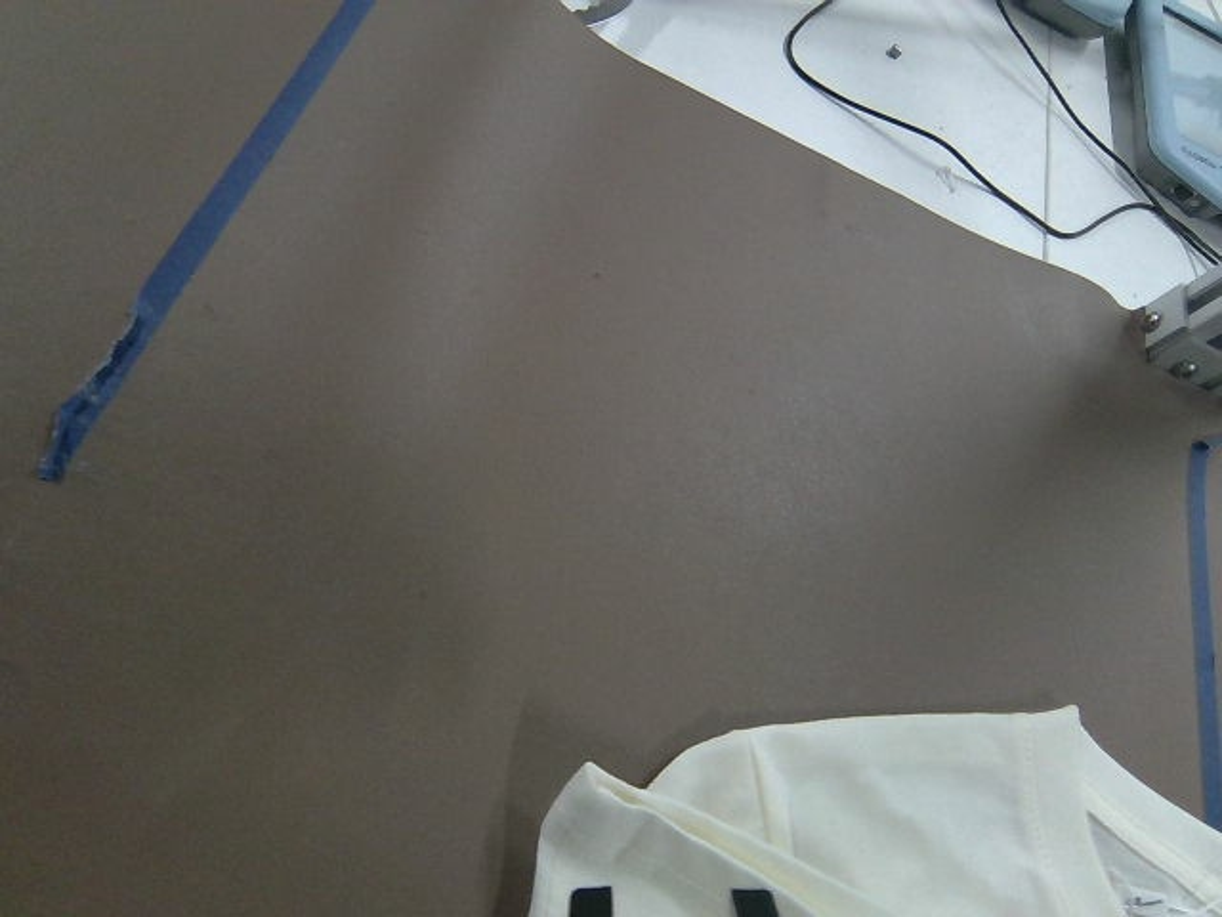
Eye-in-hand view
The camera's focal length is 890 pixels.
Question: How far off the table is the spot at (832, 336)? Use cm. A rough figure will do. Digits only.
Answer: 0

